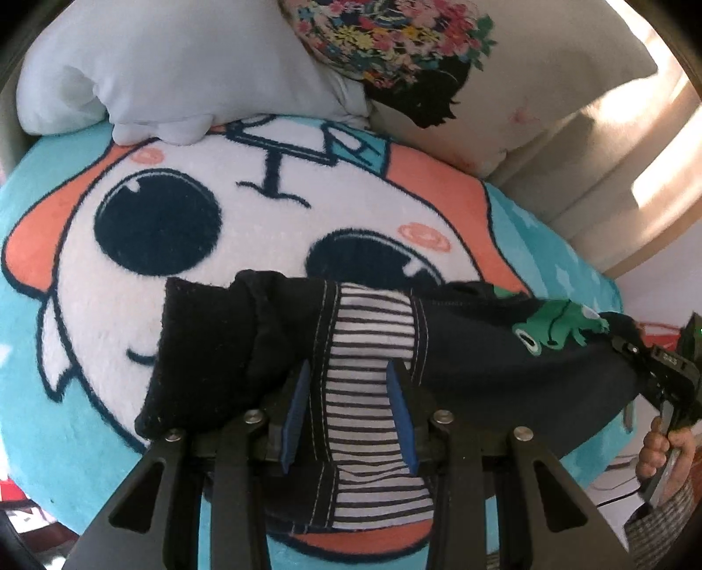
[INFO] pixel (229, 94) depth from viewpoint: 16 cm
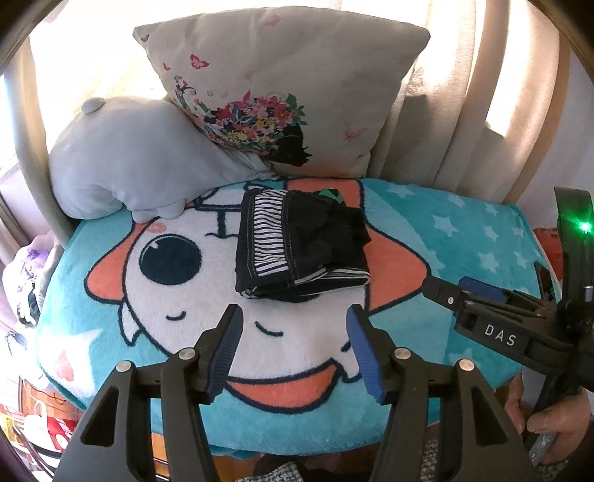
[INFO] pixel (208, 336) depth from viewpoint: 9 cm
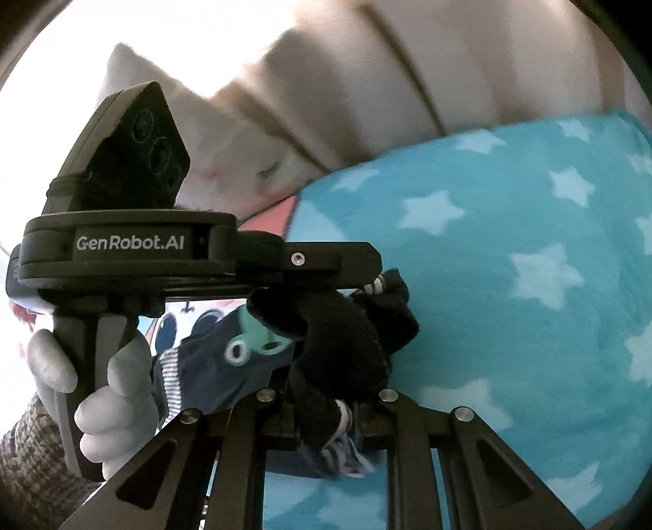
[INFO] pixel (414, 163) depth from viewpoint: 24 cm
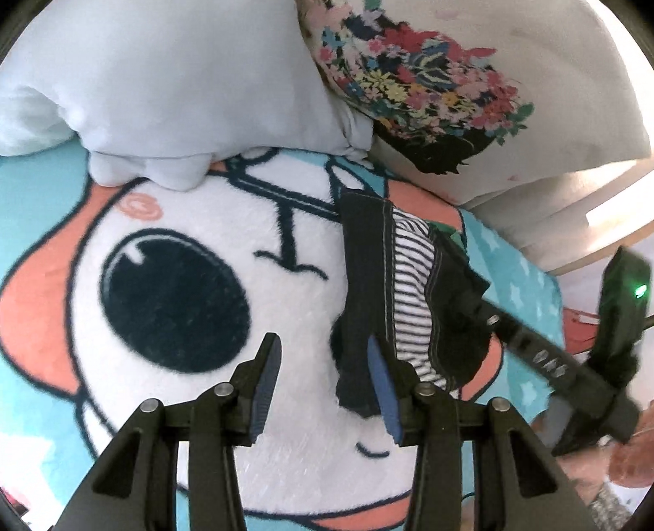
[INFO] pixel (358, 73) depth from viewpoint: 14 cm
